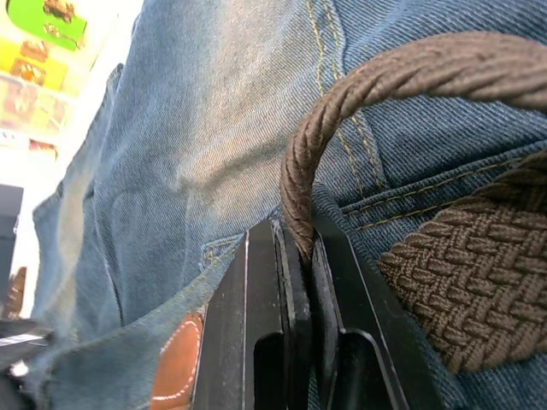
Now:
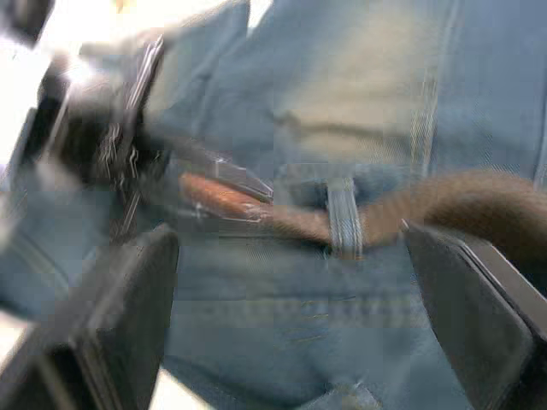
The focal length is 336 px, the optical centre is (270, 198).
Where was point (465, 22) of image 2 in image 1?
out of view
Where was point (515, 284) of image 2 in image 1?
on the gripper
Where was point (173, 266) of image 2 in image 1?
on the gripper
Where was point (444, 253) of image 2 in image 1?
on the gripper
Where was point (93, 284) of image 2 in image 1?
on the gripper
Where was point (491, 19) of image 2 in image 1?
out of view
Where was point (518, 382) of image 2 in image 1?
on the gripper
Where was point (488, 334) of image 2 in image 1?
on the gripper
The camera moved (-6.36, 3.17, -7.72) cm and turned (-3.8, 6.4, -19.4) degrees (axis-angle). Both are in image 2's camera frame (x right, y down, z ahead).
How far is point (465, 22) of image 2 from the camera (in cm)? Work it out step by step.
Same point in image 1: out of view, so can't triangulate
Depth: about 18.2 cm
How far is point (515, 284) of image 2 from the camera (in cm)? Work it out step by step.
Same point in image 1: it moves with the camera, so can't triangulate
Depth: about 6.4 cm
